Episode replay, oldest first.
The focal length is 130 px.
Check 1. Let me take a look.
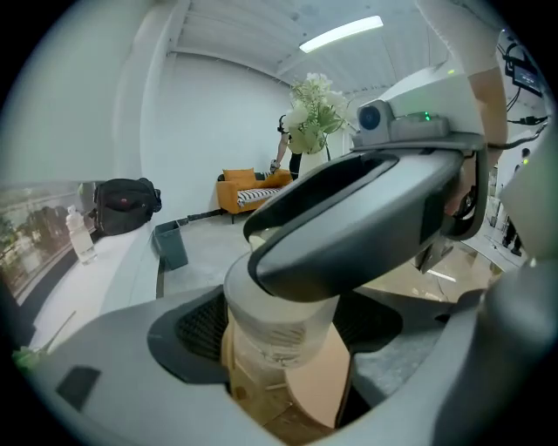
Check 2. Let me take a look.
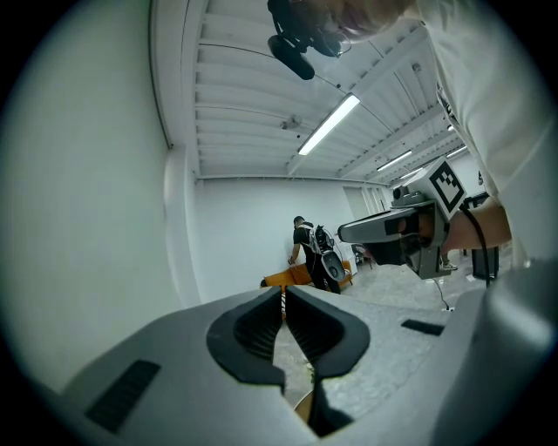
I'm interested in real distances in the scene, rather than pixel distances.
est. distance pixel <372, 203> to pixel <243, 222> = 16.2 feet
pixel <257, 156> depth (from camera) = 7.7 feet
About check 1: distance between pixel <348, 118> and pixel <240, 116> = 13.7 feet
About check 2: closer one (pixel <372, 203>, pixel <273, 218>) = pixel <273, 218>
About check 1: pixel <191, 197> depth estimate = 5.8 feet
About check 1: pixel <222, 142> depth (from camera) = 6.0 feet
